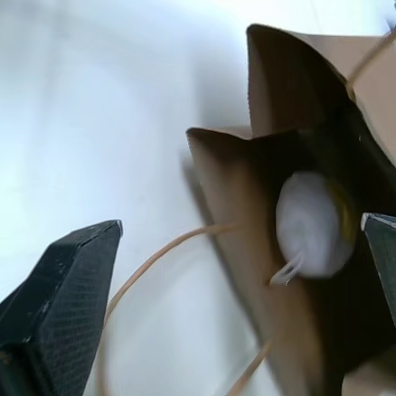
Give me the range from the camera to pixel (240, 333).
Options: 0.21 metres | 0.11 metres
0.21 metres
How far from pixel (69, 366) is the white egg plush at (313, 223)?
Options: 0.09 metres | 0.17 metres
0.17 metres
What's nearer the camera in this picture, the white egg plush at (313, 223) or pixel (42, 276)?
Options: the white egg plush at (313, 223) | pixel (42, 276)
pixel (42, 276)
